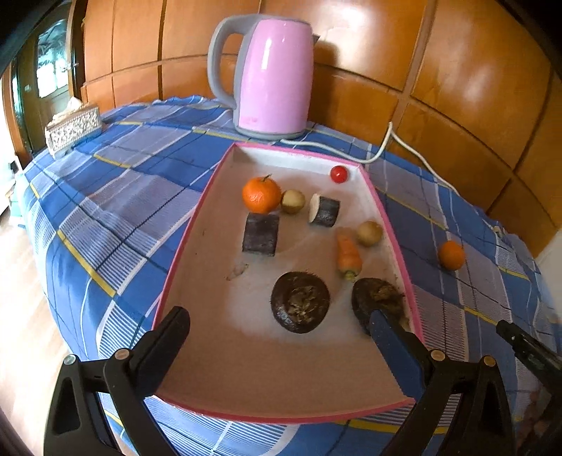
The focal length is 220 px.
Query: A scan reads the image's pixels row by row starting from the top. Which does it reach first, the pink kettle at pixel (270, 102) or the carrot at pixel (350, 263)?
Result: The pink kettle
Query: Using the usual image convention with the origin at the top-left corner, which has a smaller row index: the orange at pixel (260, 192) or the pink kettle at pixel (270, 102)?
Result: The pink kettle
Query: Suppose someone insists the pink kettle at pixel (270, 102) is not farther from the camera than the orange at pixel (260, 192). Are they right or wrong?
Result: Wrong
